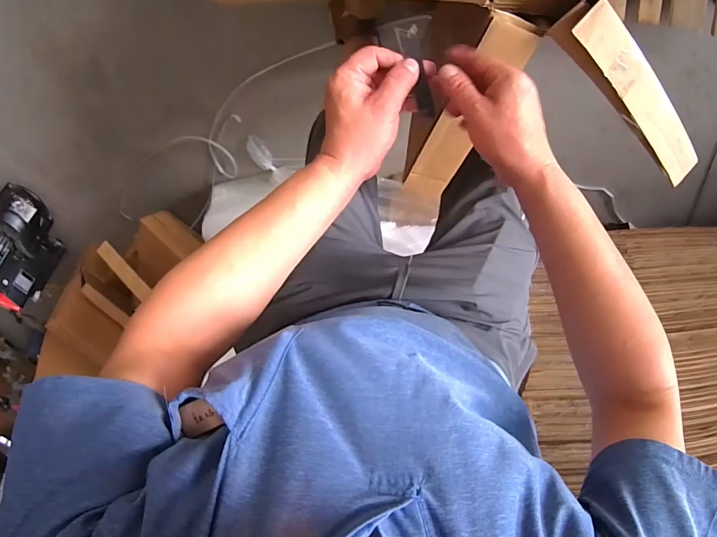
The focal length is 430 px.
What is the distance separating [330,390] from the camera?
0.280 meters

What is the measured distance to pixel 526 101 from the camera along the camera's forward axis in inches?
12.78

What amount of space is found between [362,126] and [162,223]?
1394 mm

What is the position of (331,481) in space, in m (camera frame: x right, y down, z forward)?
(-0.014, 0.116, 0.214)

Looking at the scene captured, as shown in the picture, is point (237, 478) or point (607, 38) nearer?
point (237, 478)

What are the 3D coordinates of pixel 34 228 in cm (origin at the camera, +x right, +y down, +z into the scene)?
(-164.2, -18.6, 173.4)

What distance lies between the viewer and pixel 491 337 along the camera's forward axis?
535 mm

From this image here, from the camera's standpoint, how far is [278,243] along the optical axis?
1.218ft

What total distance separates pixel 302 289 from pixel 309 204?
0.699 feet

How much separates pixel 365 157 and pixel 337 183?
0.111 feet

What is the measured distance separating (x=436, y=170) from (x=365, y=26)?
1.811ft

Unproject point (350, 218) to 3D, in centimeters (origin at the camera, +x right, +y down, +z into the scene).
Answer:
(-1.2, -7.6, 64.8)

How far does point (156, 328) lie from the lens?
326 millimetres

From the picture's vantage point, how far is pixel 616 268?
0.315 meters

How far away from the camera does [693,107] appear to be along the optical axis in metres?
0.849

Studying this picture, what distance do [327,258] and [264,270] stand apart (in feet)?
0.750

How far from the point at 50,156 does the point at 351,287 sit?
1790mm

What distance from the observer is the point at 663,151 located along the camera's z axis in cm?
44.8

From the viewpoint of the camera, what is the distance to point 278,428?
245mm
